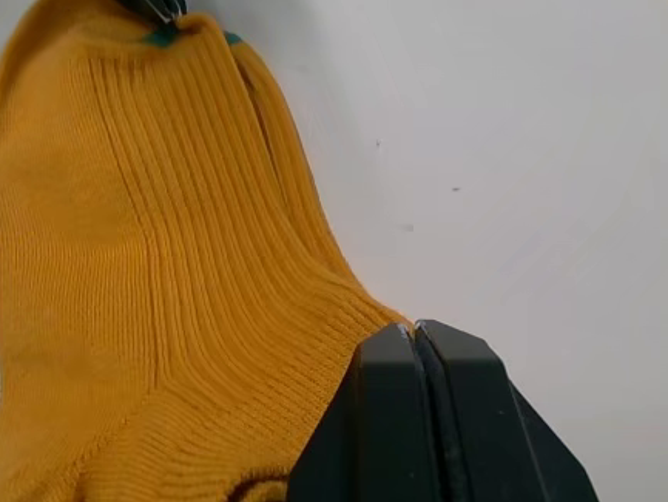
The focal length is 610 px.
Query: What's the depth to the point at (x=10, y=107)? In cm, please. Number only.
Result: 19.4
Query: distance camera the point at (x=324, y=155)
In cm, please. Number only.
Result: 17.1
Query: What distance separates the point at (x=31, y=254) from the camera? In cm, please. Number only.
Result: 16.1
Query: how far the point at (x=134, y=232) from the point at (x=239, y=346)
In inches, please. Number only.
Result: 1.9
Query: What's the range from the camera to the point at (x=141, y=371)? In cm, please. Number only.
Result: 13.0
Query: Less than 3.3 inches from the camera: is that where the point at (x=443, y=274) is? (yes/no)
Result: No.
